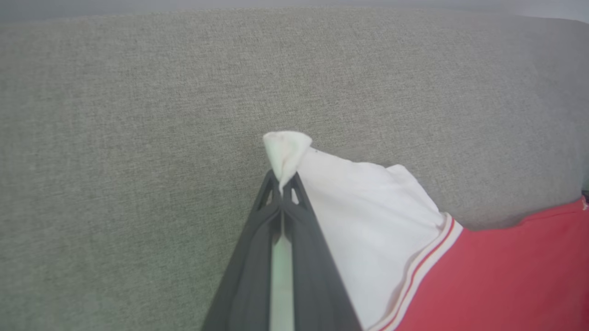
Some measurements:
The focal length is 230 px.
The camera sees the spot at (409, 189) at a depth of 18.3 cm.
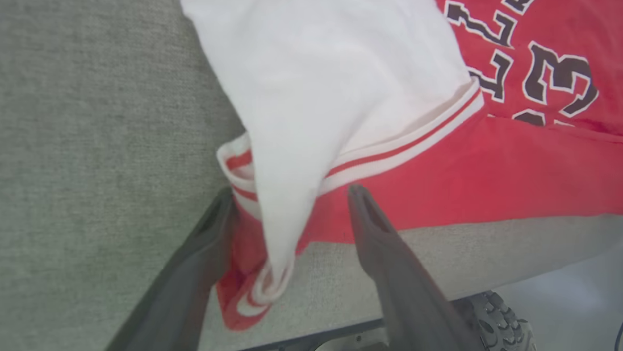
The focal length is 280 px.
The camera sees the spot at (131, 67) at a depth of 10.2 cm.
